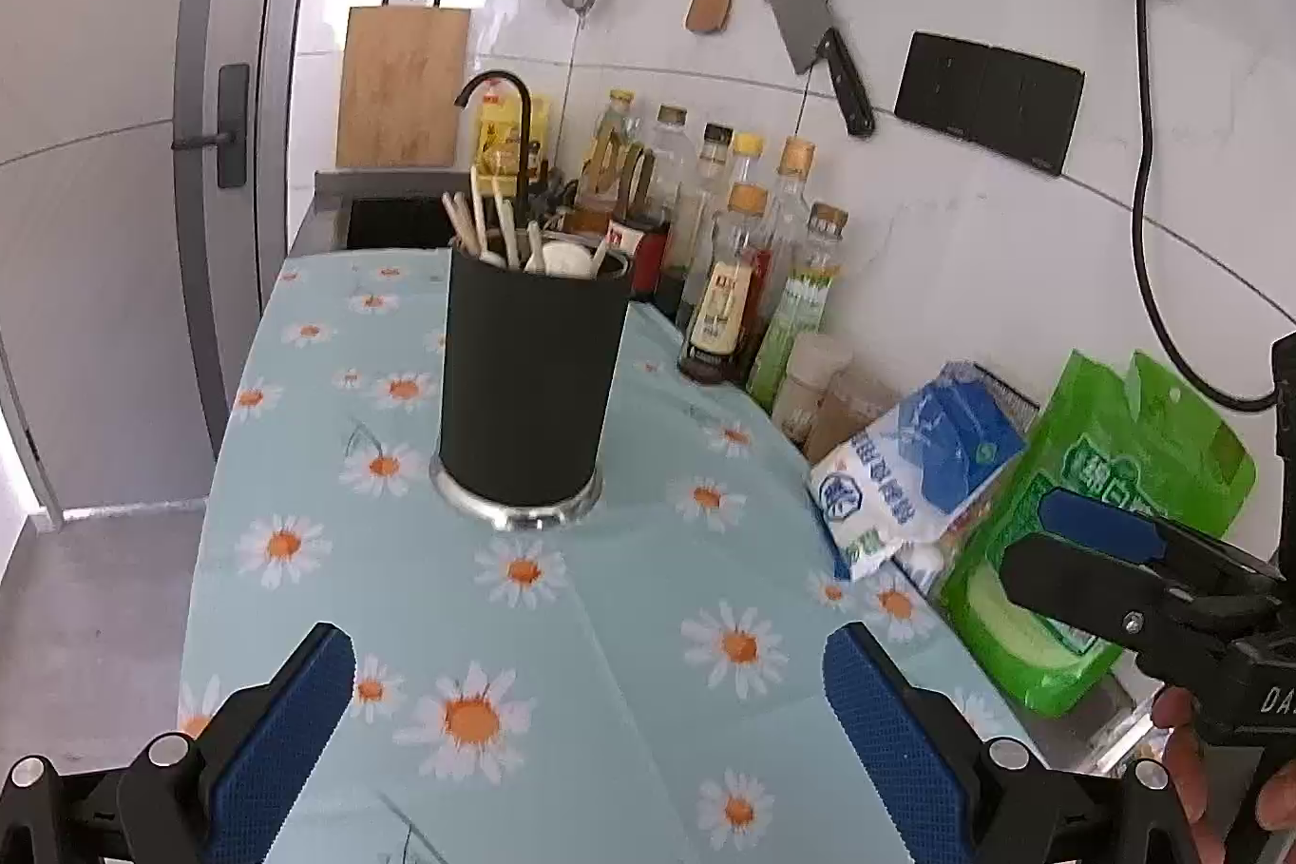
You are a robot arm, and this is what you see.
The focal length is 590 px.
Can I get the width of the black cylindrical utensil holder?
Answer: The black cylindrical utensil holder: about 9.9 cm.
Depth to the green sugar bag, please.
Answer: It's roughly 26.7 cm from the lens.
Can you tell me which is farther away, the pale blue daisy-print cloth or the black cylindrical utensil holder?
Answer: Farther: the black cylindrical utensil holder
